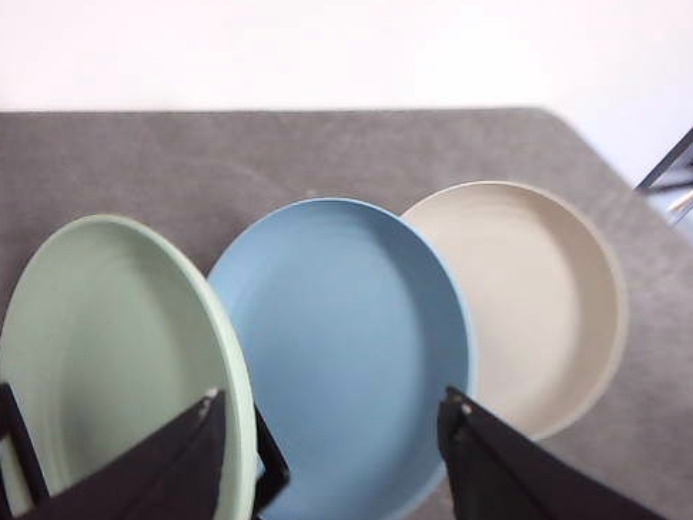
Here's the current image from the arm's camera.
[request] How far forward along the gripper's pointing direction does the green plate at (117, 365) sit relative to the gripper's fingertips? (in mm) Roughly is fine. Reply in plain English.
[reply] 180 mm from the fingertips.
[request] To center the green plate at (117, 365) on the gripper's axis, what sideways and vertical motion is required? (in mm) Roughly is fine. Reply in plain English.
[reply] The alignment correction needed for the green plate at (117, 365) in gripper coordinates is 110 mm to the left and 85 mm down.
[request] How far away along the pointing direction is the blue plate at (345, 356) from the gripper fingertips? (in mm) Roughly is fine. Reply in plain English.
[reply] Still 240 mm.
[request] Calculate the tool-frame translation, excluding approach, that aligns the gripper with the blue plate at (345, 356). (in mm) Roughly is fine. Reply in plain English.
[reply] Aligning the claw with the blue plate at (345, 356) in the gripper frame takes 7 mm to the right and 111 mm down.
